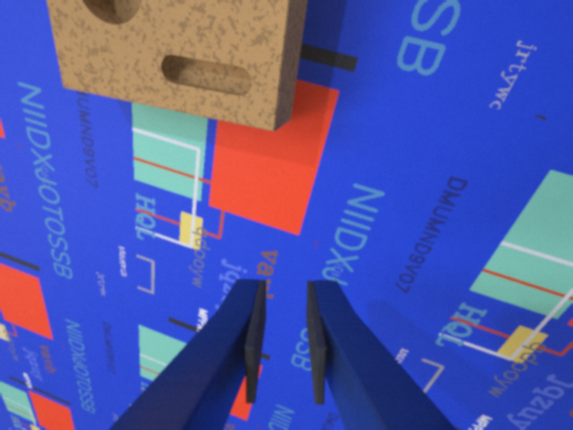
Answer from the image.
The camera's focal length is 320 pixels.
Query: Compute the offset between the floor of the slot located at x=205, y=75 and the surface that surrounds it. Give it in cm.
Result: 0.6
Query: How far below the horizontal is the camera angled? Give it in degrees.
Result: 60
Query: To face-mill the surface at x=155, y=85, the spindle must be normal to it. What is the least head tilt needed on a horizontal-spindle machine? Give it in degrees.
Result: 90
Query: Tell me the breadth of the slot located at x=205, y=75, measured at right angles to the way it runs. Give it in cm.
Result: 0.9
